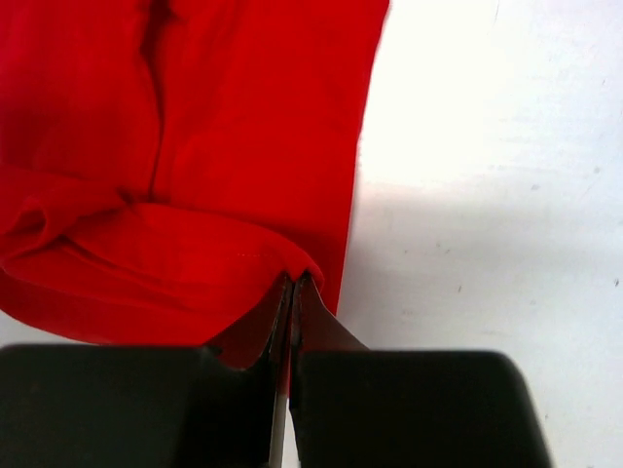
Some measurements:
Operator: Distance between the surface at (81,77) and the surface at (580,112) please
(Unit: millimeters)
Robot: 281 mm.
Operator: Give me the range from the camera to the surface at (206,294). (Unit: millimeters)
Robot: 203 mm.
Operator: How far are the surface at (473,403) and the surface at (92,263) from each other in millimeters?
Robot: 221 mm.
